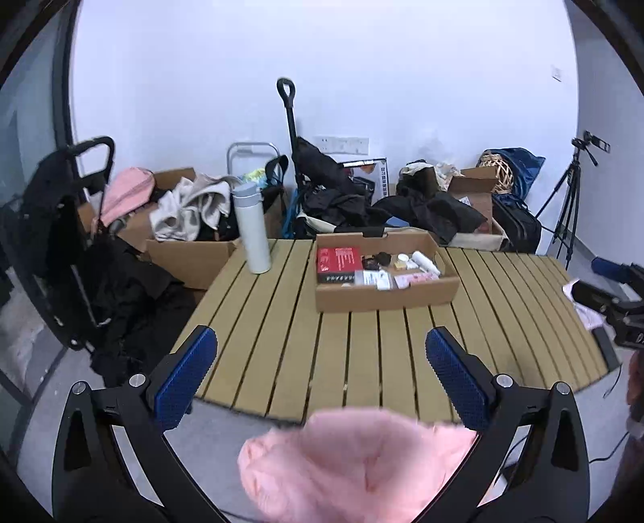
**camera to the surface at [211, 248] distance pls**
747 millimetres.

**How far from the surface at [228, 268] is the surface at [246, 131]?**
810 millimetres.

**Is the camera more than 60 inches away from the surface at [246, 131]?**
No.

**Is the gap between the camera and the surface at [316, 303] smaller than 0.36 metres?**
No.

